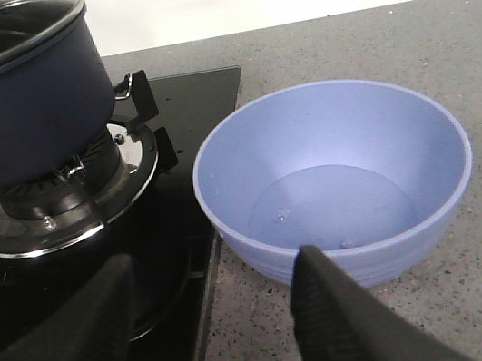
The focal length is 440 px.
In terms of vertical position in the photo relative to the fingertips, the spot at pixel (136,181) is further up.
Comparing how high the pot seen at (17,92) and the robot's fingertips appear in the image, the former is higher.
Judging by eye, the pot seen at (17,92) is 27 cm from the camera.
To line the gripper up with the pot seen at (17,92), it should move 11 cm to the left and 2 cm up.
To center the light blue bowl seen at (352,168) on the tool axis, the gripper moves 10 cm to the right and 5 cm down.
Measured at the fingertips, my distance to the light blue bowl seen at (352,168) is 23 cm.
